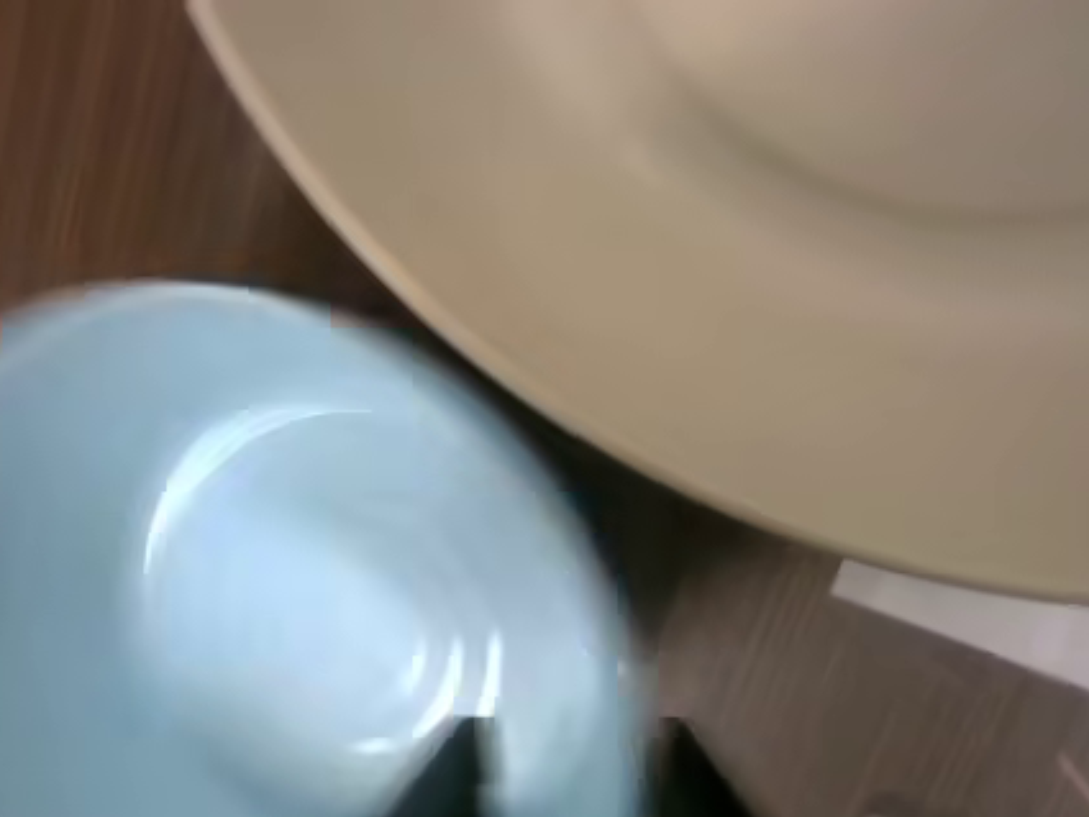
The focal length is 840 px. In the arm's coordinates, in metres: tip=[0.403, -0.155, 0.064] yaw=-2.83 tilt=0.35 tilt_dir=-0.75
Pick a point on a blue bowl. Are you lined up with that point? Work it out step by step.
Blue bowl: at (221, 615)
Going straight down, the gripper lands at: (635, 580)
Offset right in the picture ≈ -0.070 m
Offset up in the picture ≈ -0.003 m
Picture right, in the arm's axes = (cos(yaw), sin(yaw)) = (cos(-2.83), sin(-2.83)) = (-0.952, -0.307)
Picture up, in the arm's axes = (-sin(yaw), cos(yaw)) = (0.307, -0.952)
Move = offset right · picture right + offset up · picture up = -0.070 · (-0.952, -0.307) + (-0.003) · (0.307, -0.952) = (0.066, 0.024) m
Target = tip + move = (0.403, -0.155) + (0.066, 0.024) = (0.469, -0.131) m
Distance to move = √(0.066² + 0.024²) = 0.070 m
Lined up (within 0.02 m)? 0.070 ≥ 0.02, so no
